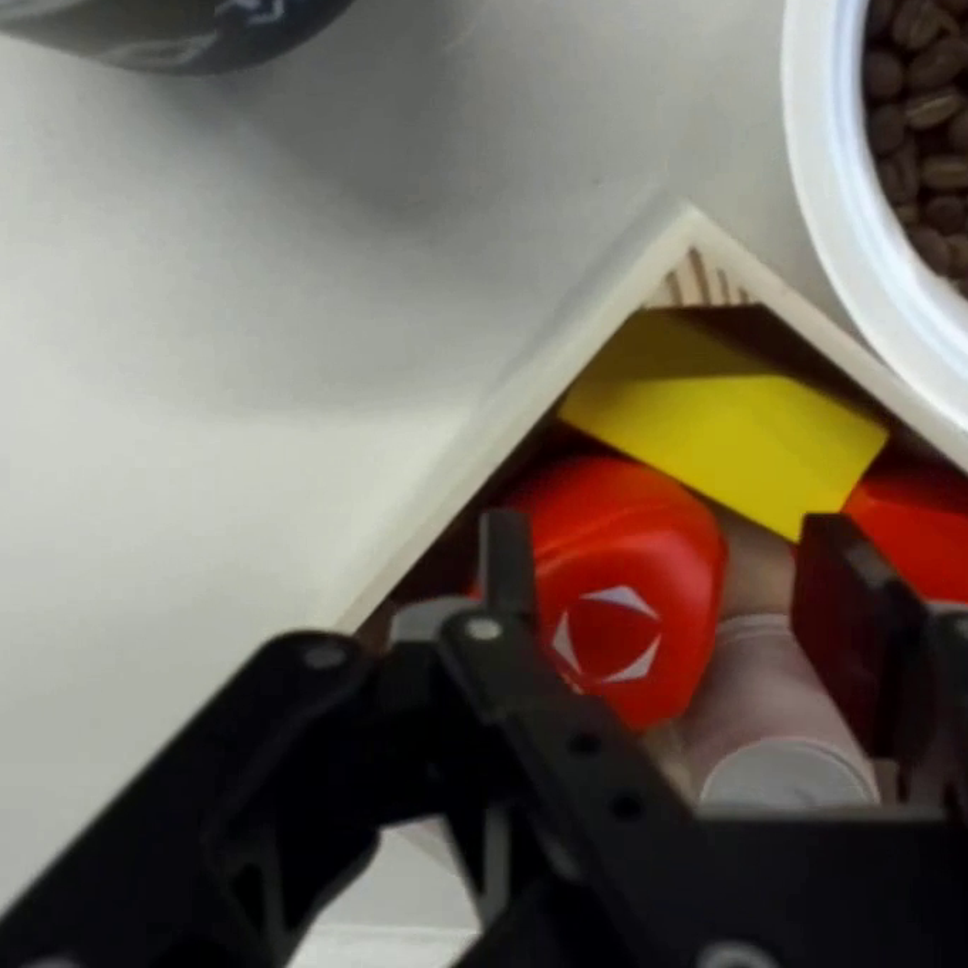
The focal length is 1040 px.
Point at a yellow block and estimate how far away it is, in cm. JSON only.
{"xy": [675, 397], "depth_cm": 20.9}
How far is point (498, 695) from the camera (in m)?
0.108
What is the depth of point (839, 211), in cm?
17.3
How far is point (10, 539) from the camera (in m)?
0.278
